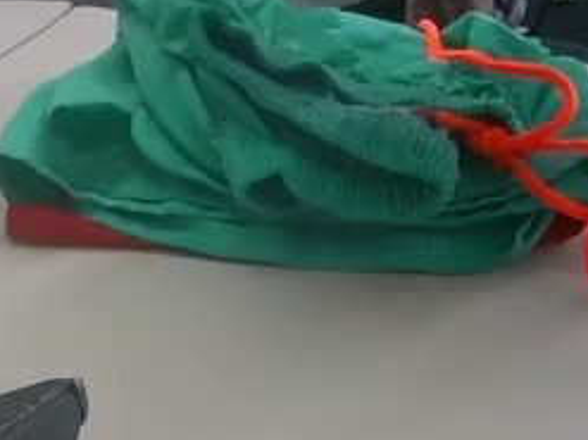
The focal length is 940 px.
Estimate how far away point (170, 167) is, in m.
0.357
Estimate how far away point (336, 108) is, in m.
0.344
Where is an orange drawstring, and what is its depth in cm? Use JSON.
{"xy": [505, 146], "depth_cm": 35.0}
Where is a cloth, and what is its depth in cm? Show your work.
Pixel: (246, 127)
Endpoints: (76, 71), (532, 197)
Span in pixels = √((532 − 76)² + (197 − 71)²) = 473 px
Actual span ≈ 19.1 cm
Depth = focal length × actual span ÷ span in pixels = 940 × 19.1 ÷ 473 = 38.0 cm
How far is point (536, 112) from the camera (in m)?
0.371
